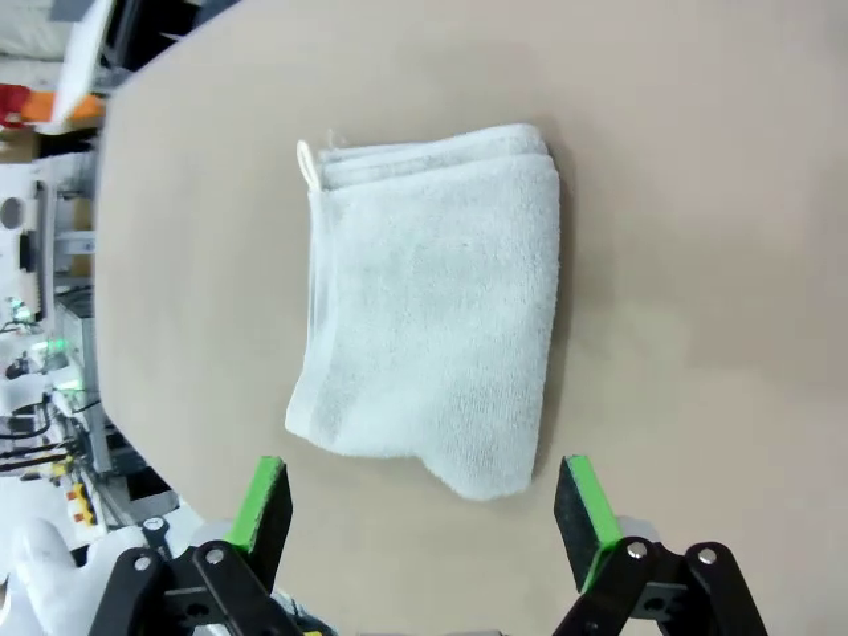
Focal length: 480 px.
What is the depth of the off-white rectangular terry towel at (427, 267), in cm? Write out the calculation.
Actual size ≈ 17.6 cm
Edges: (413, 455), (437, 142)
Apparent size = sqrt((437 - 413)^2 + (455 - 142)^2) = 314 px
Depth = focal length * actual size / apparent size = 480 * 17.6 / 314 = 26.9 cm
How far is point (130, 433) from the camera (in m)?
0.67
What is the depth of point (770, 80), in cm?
15.5
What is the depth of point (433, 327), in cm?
26.0
